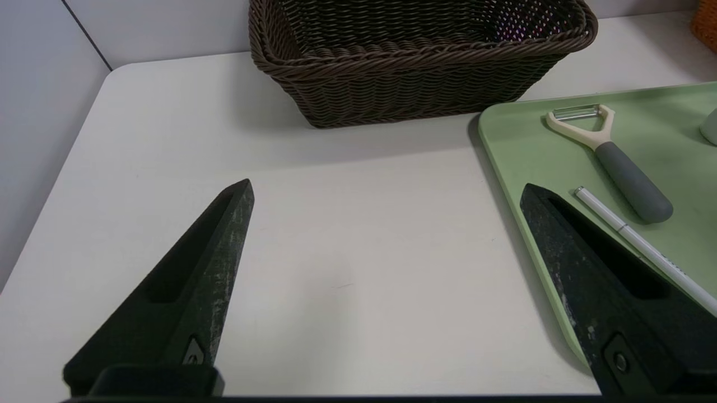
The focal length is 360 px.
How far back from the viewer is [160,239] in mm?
312

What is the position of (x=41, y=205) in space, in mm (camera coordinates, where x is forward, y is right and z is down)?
(351, -311, 1)

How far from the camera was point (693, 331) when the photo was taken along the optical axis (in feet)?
0.219

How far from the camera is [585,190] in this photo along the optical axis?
0.313m

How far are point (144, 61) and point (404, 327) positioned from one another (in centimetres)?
46.9

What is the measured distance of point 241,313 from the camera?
272 millimetres

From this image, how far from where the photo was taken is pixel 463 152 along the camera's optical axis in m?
0.357

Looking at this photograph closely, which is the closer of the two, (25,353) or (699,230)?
(25,353)

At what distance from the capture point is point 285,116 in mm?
399

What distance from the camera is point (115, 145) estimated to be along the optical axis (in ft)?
1.257

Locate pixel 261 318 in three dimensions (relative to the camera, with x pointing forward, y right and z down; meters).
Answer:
(0.269, -0.072, 0.086)

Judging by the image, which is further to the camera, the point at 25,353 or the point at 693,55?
the point at 693,55

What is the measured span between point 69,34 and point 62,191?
191mm

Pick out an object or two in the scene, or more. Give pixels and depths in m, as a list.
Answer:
- dark brown woven basket (426, 61): 0.288 m

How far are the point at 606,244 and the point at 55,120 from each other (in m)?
0.488

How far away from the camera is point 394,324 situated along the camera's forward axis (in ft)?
0.862

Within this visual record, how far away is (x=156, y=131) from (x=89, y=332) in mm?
218

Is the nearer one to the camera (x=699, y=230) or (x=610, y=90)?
(x=699, y=230)
